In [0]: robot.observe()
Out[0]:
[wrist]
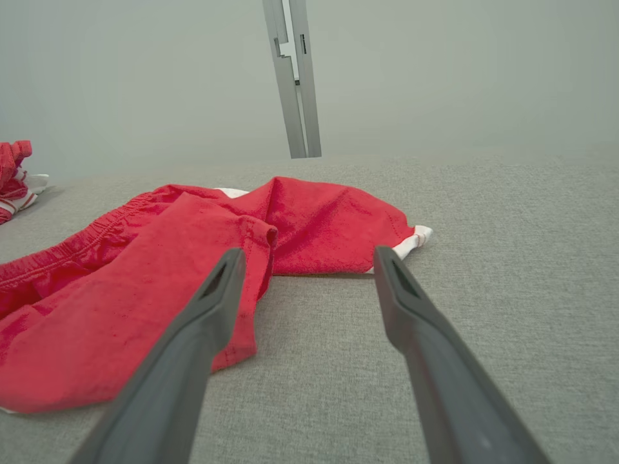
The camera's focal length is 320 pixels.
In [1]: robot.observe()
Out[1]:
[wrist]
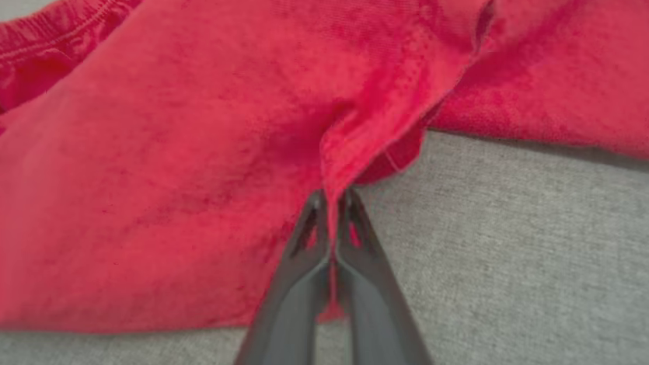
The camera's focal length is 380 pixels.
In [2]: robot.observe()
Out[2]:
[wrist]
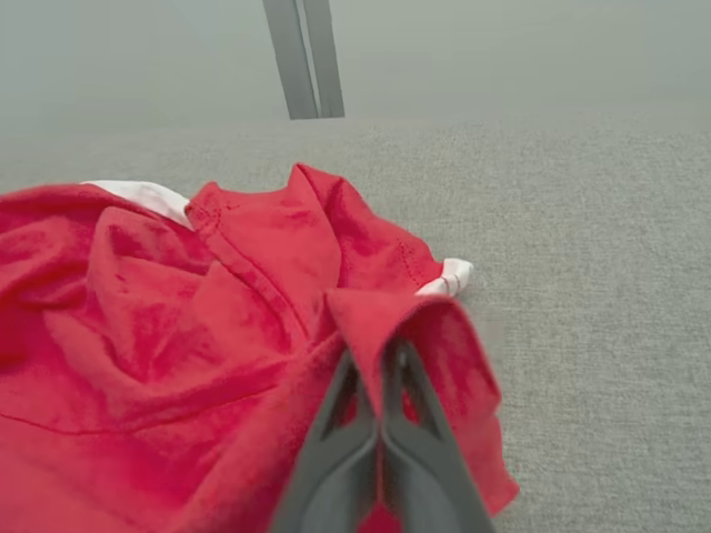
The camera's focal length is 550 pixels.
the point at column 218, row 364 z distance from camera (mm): 180
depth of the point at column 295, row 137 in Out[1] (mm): 107
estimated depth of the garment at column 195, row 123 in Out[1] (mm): 108
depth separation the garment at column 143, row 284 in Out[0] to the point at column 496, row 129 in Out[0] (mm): 464
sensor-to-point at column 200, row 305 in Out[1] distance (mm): 115
